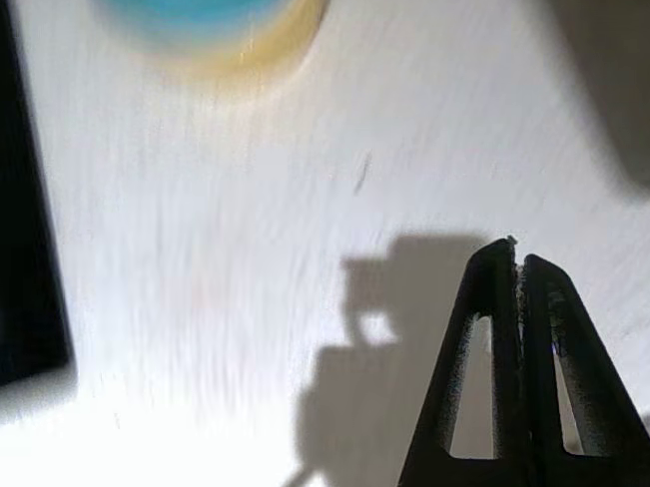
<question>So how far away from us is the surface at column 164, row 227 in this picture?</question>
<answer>Depth: 14.3 in.</answer>
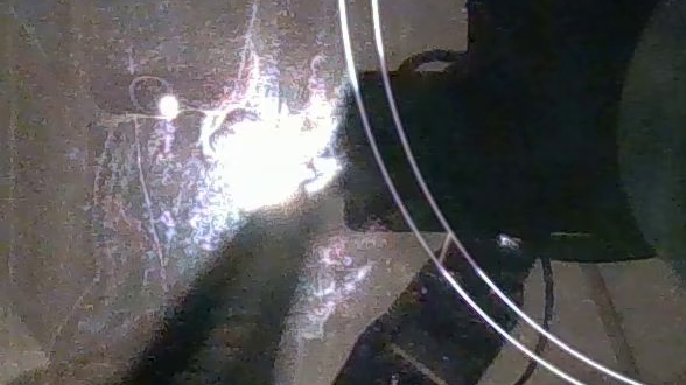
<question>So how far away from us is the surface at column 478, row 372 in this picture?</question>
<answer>Depth: 6.5 in.</answer>
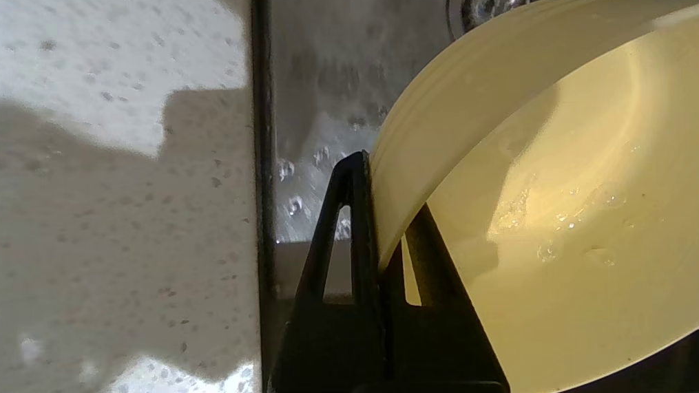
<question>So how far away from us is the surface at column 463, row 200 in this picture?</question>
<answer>Depth: 6.1 in.</answer>
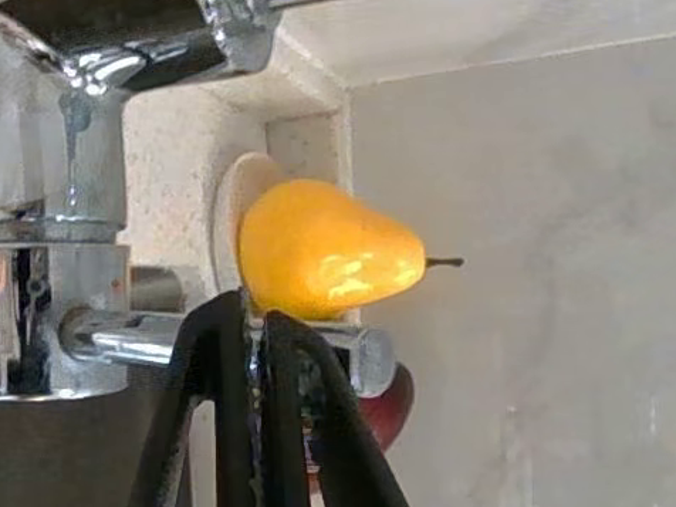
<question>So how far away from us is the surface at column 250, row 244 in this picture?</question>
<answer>Depth: 19.3 in.</answer>
